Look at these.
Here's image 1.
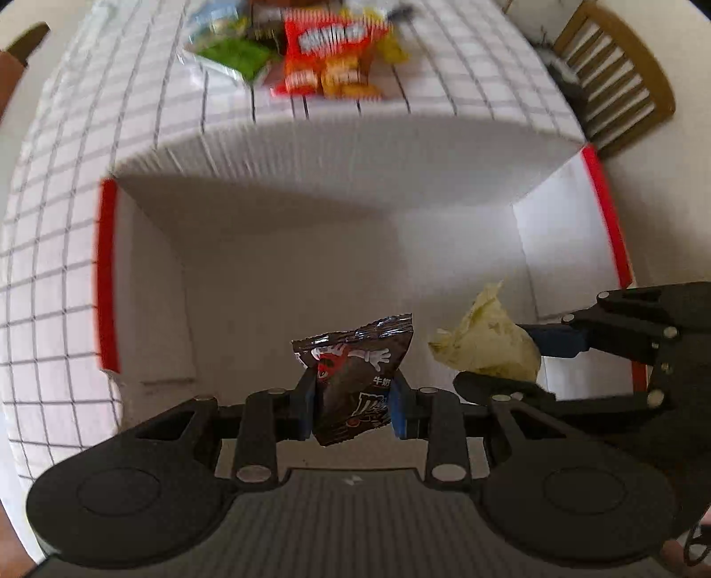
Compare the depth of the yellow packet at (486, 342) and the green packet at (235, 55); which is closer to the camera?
yellow packet
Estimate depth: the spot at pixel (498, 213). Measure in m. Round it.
0.26
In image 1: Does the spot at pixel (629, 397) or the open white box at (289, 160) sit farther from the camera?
open white box at (289, 160)
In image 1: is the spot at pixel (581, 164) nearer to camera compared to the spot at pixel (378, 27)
yes
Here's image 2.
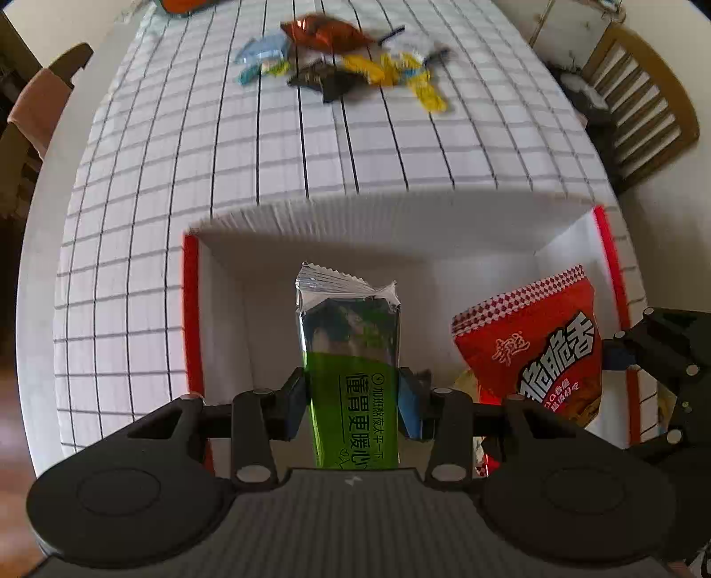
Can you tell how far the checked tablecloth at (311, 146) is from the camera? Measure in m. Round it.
0.31
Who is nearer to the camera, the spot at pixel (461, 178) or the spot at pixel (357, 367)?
spot at pixel (357, 367)
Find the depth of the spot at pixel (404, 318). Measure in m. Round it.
0.27
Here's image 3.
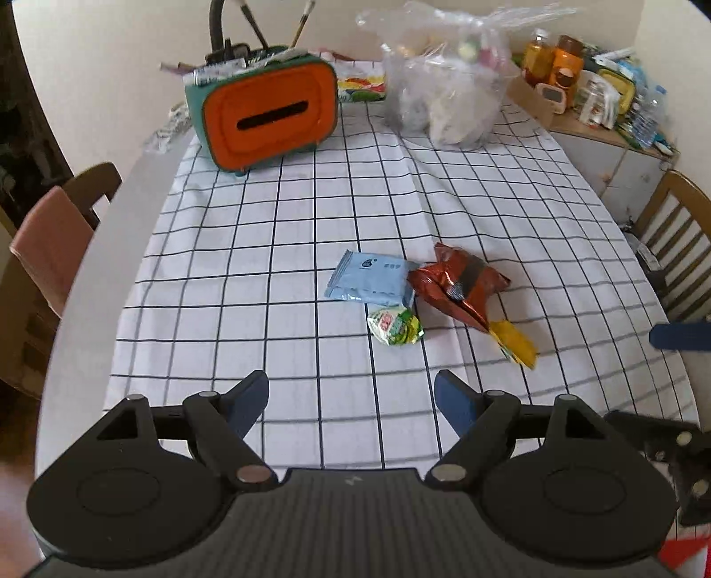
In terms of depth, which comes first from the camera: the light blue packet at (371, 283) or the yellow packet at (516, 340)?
yellow packet
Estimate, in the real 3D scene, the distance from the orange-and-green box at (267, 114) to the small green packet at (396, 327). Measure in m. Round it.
0.31
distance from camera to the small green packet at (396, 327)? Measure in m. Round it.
0.29
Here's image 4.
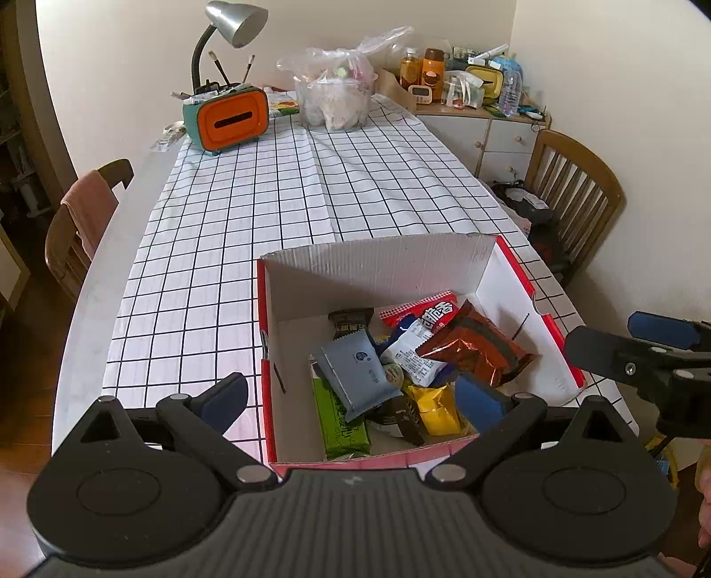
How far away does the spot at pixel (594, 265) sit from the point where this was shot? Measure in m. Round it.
0.97
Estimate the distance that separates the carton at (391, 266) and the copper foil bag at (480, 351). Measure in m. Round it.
0.15
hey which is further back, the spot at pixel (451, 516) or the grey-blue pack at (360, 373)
grey-blue pack at (360, 373)
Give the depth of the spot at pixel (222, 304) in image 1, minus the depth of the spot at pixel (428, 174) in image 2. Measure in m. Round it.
-0.09
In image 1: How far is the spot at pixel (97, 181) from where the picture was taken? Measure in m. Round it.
0.23
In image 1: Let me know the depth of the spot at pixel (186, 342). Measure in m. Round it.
0.21
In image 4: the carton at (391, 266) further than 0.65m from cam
no
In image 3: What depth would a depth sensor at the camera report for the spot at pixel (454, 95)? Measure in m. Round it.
0.40
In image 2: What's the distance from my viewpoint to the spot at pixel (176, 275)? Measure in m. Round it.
0.28
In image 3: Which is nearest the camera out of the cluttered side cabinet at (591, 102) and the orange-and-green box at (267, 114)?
orange-and-green box
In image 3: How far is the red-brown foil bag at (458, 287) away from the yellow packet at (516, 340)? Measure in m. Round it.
0.07
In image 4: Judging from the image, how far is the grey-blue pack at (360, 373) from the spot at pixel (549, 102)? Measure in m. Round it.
1.31
